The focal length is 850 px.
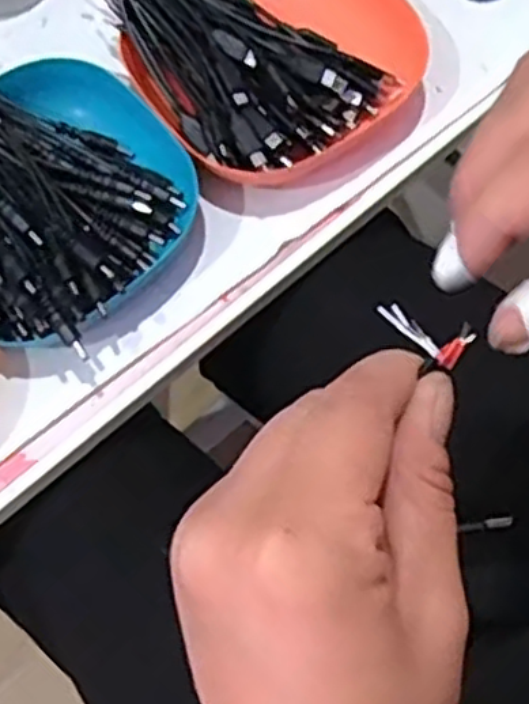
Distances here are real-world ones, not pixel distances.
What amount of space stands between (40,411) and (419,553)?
254 millimetres

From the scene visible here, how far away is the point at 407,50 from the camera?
448 millimetres

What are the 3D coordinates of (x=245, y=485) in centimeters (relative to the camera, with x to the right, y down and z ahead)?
(-0.4, 3.1, 19.4)

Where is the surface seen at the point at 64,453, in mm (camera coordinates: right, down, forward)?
(-94, 48, 403)

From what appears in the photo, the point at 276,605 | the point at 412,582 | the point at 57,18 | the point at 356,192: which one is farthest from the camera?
the point at 57,18

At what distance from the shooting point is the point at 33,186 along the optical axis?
416 millimetres

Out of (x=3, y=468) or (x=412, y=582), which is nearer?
(x=412, y=582)

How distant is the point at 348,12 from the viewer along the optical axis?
45.8 cm

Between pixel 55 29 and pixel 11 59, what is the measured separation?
0.029 metres

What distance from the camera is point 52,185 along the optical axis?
1.374 feet

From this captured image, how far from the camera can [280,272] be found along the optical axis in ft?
1.405

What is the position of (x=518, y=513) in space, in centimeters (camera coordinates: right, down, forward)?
(12.5, 7.9, 41.1)

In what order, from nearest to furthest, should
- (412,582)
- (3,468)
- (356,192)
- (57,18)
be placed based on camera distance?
(412,582) < (3,468) < (356,192) < (57,18)

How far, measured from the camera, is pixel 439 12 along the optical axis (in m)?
0.475

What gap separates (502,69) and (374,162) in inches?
3.36

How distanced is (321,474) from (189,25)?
1.044 ft

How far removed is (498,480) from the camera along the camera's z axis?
414mm

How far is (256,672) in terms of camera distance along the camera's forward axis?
7.19 inches

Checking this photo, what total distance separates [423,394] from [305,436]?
1.55 inches

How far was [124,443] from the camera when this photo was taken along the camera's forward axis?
0.443 metres

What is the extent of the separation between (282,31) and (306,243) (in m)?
0.111

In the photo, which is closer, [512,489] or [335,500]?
[335,500]

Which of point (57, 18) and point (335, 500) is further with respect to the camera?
point (57, 18)
